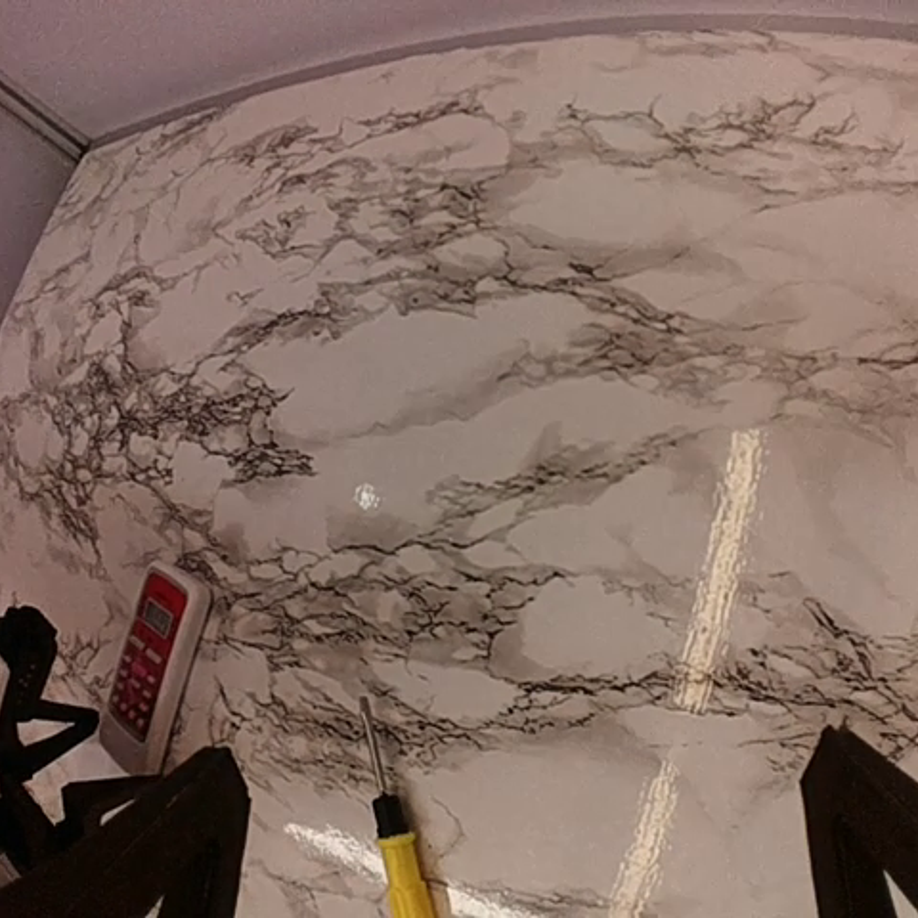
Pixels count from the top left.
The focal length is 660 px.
* **TCP line-up move for the small yellow-handled screwdriver:** left by 5.3 cm, down by 18.1 cm
* **remaining stroke from the gripper tips to the slim white rectangular remote control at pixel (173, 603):** 20.6 cm
* **axial distance tip to the small yellow-handled screwdriver:** 9.2 cm
